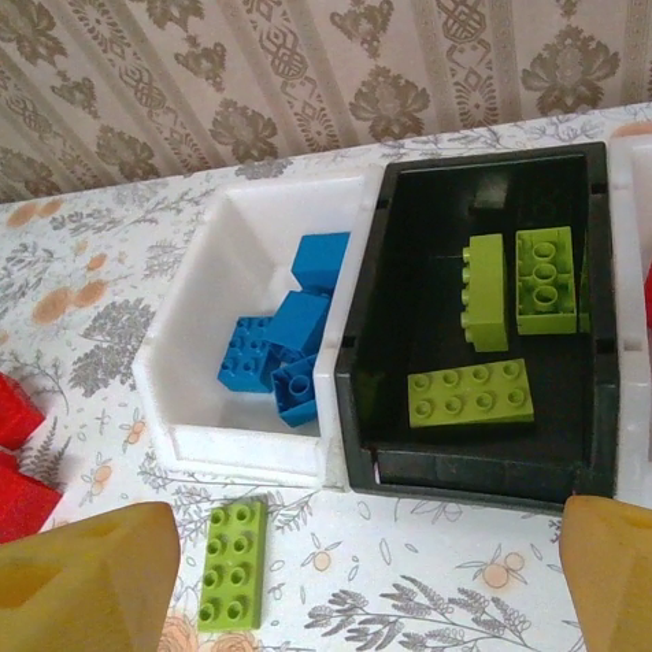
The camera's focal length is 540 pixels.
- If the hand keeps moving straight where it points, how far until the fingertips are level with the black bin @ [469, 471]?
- around 12.1 centimetres
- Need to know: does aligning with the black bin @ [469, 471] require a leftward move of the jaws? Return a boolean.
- false
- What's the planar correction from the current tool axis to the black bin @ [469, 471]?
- 4.8 centimetres to the right, 9.2 centimetres down
